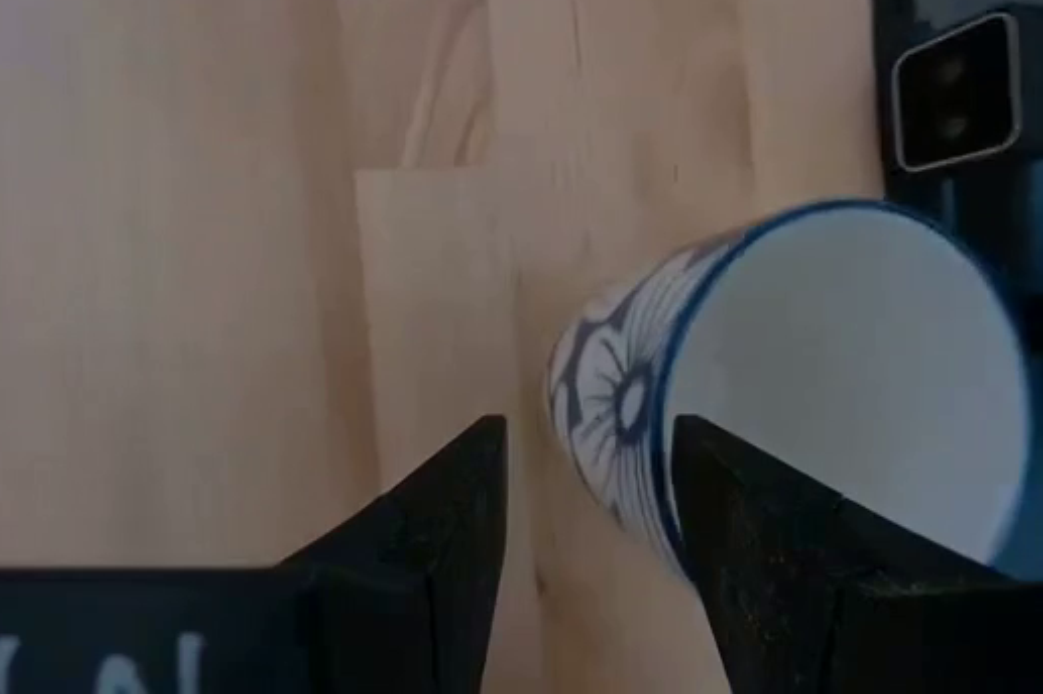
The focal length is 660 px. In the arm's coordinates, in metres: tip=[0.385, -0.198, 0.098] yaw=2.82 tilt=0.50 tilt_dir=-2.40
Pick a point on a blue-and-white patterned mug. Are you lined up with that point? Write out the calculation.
Blue-and-white patterned mug: at (820, 331)
Where the gripper would land: (488, 423)
Error right in the picture: about 0.053 m
Error up in the picture: about 0.022 m
Picture right, in the arm's axes = (cos(yaw), sin(yaw)) = (cos(2.82), sin(2.82)) = (-0.949, 0.316)
Picture up, in the arm's axes = (-sin(yaw), cos(yaw)) = (-0.316, -0.949)
Move = error right * picture right + error up * picture up = 0.053 * (-0.949, 0.316) + 0.022 * (-0.316, -0.949) = (-0.057, -0.004) m
Goal = tip + move = (0.385, -0.198) + (-0.057, -0.004) = (0.328, -0.202) m
Length of the move = sqrt((-0.057)^2 + (-0.004)^2) = 0.057 m
Lined up (within 0.02 m)? 0.057 >= 0.02, so no
